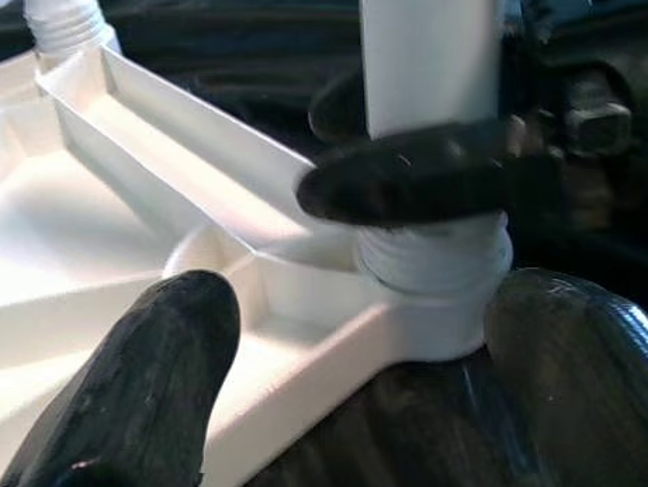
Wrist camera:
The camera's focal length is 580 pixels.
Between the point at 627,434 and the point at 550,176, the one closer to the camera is the point at 627,434.
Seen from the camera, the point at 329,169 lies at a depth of 5.8 inches.
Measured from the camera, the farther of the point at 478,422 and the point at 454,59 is the point at 478,422.
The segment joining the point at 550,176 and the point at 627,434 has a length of 3.3 inches.
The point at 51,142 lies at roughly 11.6 inches from the camera.
